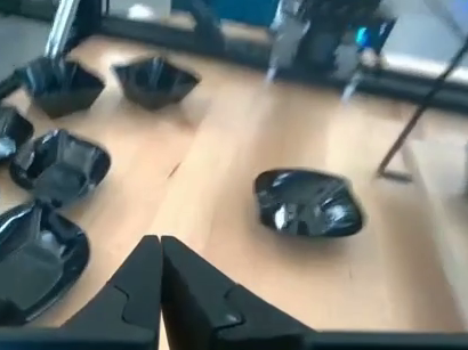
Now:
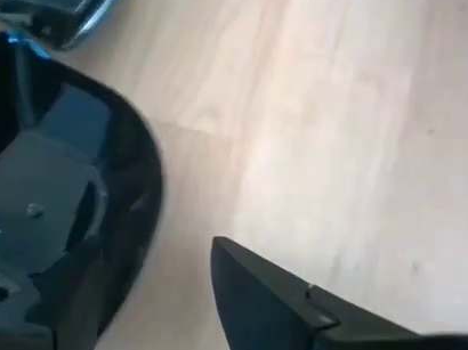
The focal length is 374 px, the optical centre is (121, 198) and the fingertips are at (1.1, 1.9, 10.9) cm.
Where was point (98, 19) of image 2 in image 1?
[79, 197]
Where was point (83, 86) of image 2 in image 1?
[65, 224]
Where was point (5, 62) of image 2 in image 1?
[32, 210]
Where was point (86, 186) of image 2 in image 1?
[54, 270]
